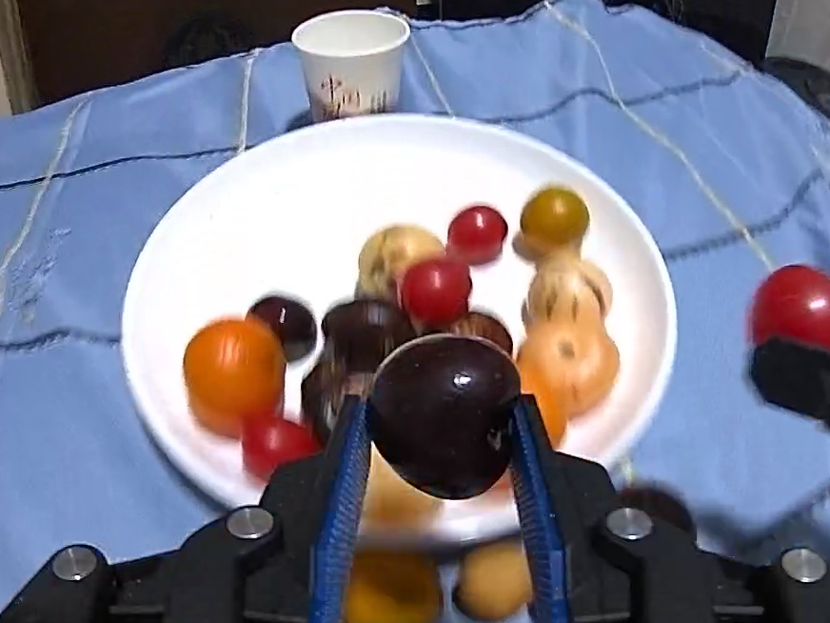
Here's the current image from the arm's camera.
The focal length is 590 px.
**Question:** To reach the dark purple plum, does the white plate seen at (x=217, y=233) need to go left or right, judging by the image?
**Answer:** right

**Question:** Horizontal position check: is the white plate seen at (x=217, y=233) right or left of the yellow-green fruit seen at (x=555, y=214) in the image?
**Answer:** left

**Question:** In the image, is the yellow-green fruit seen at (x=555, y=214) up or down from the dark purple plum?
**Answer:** up

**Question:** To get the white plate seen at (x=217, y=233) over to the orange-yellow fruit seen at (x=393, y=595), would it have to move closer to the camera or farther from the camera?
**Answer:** closer

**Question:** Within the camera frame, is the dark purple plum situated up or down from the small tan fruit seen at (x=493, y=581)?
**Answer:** up

